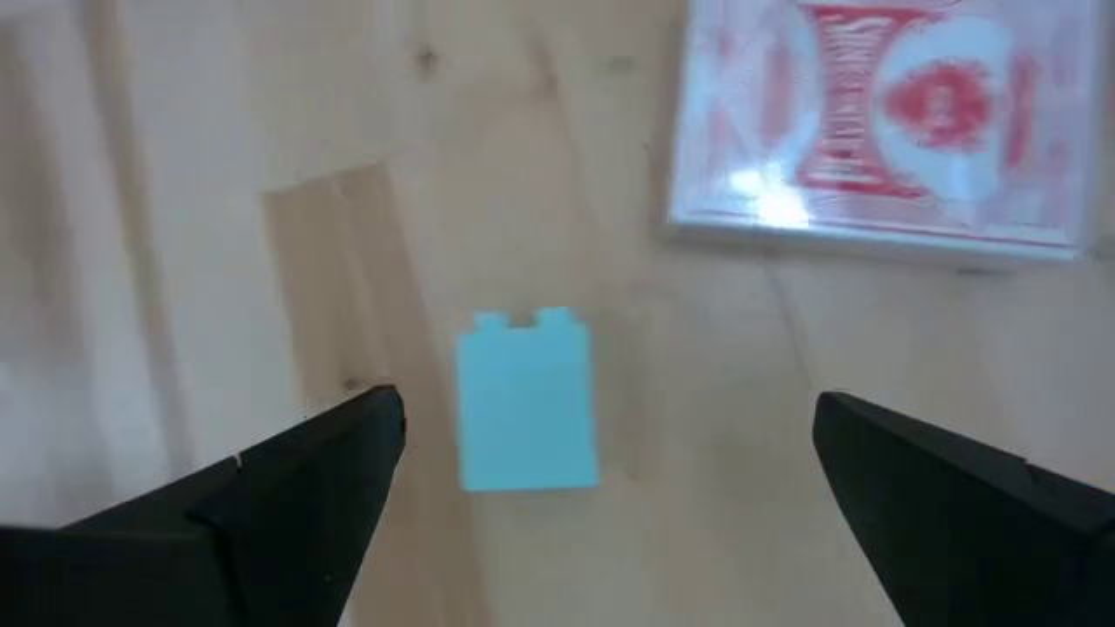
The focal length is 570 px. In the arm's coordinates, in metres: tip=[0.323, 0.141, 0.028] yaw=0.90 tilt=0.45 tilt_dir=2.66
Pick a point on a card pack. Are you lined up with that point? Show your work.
Card pack: at (889, 129)
Going straight down, the gripper lands at: (612, 400)
Offset right in the picture ≈ 0.063 m
Offset up in the picture ≈ 0.063 m
Picture right, in the arm's axes = (cos(yaw), sin(yaw)) = (cos(0.90), sin(0.90)) = (0.622, 0.783)
Picture up, in the arm's axes = (-sin(yaw), cos(yaw)) = (-0.783, 0.622)
Move = offset right × picture right + offset up × picture up = 0.063 × (0.622, 0.783) + 0.063 × (-0.783, 0.622) = (-0.010, 0.089) m
Target = tip + move = (0.323, 0.141) + (-0.010, 0.089) = (0.313, 0.230) m
Length of the move = √((-0.010)² + 0.089²) = 0.090 m
Lined up (within 0.02 m)? 0.090 ≥ 0.02, so no
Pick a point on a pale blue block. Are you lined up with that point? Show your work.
Pale blue block: at (528, 401)
Going straight down, the gripper lands at: (612, 400)
Offset right in the picture ≈ -0.020 m
Offset up in the picture ≈ 0.001 m
Picture right, in the arm's axes = (cos(yaw), sin(yaw)) = (cos(0.90), sin(0.90)) = (0.622, 0.783)
Picture up, in the arm's axes = (-sin(yaw), cos(yaw)) = (-0.783, 0.622)
Move = offset right × picture right + offset up × picture up = -0.020 × (0.622, 0.783) + 0.001 × (-0.783, 0.622) = (-0.013, -0.015) m
Target = tip + move = (0.323, 0.141) + (-0.013, -0.015) = (0.310, 0.126) m
Length of the move = √((-0.013)² + (-0.015)²) = 0.01985 m
Lined up (within 0.02 m)? 0.01985 < 0.02, so yes
